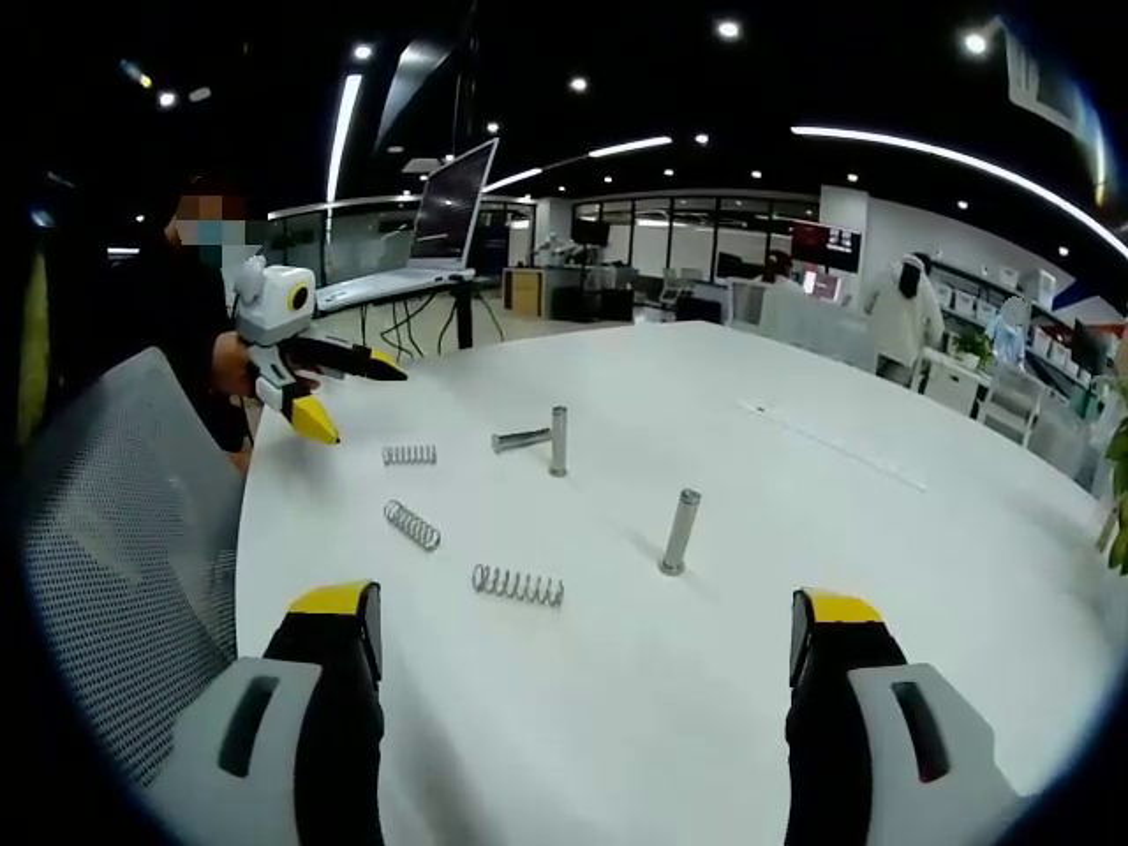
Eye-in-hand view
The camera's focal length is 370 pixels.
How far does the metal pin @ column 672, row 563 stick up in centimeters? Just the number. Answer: 5.7
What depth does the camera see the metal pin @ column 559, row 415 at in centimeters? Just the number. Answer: 28.7
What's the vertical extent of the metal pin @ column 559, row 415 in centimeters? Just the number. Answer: 5.3
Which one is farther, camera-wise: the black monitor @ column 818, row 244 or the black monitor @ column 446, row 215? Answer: black monitor @ column 818, row 244
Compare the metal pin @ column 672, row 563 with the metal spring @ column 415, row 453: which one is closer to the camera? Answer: metal pin
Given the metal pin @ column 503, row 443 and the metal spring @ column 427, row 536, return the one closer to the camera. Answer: metal spring
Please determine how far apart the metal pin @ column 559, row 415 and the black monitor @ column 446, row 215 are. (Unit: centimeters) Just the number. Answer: 54.5
